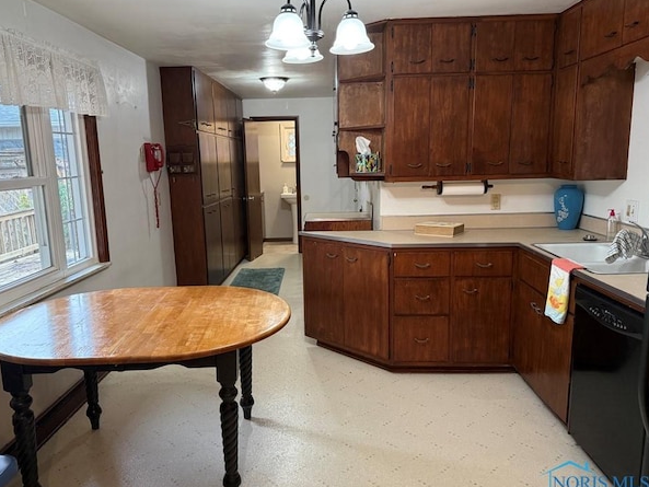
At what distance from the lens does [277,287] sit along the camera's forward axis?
17.7 ft

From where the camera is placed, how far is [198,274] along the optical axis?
492 centimetres

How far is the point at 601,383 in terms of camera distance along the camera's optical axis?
2108 millimetres

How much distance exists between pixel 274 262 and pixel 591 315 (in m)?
5.00

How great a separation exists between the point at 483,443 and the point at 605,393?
0.65 meters

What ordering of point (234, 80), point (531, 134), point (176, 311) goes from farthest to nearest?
point (234, 80)
point (531, 134)
point (176, 311)

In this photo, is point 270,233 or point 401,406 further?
point 270,233

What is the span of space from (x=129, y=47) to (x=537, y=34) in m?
3.00

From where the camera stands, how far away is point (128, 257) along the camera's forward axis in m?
3.72

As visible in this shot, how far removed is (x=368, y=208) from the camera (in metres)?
4.77

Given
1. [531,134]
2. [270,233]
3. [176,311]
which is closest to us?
[176,311]

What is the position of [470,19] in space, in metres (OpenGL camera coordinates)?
(0.96, 1.48, -3.20)

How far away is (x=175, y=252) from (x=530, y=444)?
3.66 metres

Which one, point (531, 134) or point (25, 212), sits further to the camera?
point (531, 134)

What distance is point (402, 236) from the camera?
3.30m

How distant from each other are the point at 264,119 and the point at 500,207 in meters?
4.18

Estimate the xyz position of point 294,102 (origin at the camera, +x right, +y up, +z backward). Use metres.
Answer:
(-0.43, 2.06, -6.97)

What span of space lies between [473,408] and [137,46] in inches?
139

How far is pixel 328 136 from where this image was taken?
700cm

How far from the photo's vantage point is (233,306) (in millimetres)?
2285

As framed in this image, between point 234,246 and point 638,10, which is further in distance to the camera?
point 234,246

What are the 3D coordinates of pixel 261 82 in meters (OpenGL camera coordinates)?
(-0.74, 1.88, -5.58)

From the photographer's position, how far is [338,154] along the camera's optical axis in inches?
146
